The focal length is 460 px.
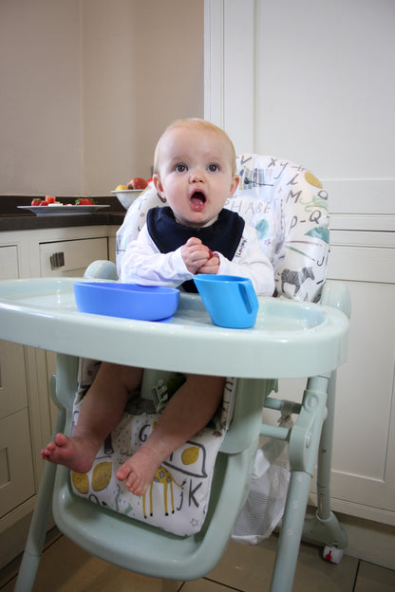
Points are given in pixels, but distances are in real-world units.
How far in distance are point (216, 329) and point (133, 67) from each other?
1.87 meters

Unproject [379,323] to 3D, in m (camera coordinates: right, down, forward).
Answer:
(0.52, 0.08, 1.32)

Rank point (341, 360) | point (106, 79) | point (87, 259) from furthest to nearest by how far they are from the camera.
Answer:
point (106, 79) → point (87, 259) → point (341, 360)

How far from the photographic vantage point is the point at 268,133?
4.43ft

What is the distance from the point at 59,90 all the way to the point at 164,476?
1862 millimetres

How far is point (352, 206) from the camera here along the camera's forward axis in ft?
4.26

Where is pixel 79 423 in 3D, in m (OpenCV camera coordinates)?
(-0.21, 0.22, 0.81)

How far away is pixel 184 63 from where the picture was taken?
76.5 inches

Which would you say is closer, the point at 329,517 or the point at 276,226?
the point at 276,226

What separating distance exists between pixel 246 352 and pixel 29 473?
112cm

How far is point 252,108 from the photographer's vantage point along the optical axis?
1338 mm

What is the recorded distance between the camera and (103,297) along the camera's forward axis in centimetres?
65

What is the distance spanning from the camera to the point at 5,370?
4.21 ft

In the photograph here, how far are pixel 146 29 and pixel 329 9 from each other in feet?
3.39

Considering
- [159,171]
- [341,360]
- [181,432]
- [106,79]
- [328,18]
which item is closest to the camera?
[341,360]

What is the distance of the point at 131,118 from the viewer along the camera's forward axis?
2086mm

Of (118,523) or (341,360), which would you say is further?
(118,523)

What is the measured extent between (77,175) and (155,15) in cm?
77

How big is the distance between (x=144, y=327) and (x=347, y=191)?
964 mm

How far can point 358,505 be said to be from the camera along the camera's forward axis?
4.64ft

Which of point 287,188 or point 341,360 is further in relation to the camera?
point 287,188

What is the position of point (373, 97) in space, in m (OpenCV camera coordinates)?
(0.47, -0.53, 1.23)

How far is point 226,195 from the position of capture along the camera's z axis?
3.04 feet
